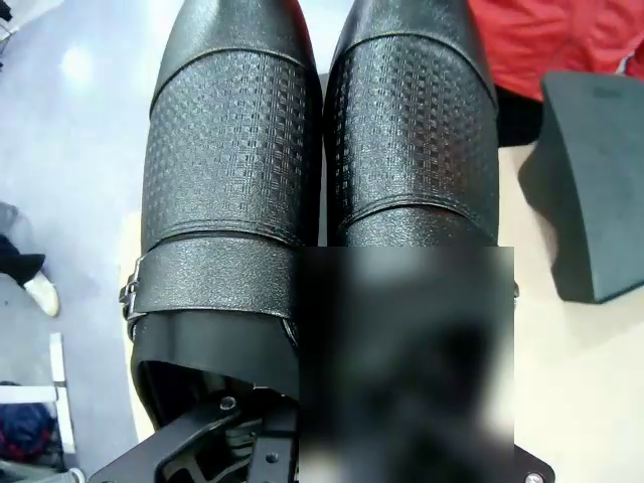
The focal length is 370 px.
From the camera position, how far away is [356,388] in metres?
0.099

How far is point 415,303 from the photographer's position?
4.06 inches

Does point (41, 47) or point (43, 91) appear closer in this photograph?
point (43, 91)

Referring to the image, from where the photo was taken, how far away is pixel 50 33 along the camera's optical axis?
185.4 cm

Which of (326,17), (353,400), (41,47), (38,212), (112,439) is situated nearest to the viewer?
(353,400)

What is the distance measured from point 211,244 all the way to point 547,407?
391 mm

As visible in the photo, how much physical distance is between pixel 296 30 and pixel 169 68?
0.197 ft

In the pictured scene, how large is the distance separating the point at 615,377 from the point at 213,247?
47.2 centimetres

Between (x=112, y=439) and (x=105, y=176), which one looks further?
(x=105, y=176)

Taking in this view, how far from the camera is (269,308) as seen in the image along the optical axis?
110 mm

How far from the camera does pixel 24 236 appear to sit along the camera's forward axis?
4.571ft

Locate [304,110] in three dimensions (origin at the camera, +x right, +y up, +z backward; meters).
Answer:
(-0.007, 0.056, -0.142)

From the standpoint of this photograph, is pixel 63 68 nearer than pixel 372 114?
No

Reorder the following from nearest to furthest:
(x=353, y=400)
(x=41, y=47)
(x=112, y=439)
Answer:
(x=353, y=400)
(x=112, y=439)
(x=41, y=47)

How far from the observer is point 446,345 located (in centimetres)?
10.0

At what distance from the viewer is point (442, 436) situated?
9.2cm

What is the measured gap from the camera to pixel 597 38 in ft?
1.124

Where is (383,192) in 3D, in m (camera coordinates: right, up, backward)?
(0.022, 0.019, -0.126)

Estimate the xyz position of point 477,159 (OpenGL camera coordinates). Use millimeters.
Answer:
(61, 34, -132)

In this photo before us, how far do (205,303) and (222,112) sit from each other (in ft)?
0.233

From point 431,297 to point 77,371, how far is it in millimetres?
1602

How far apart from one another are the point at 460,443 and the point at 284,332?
0.063 meters

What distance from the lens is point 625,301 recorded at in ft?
1.140
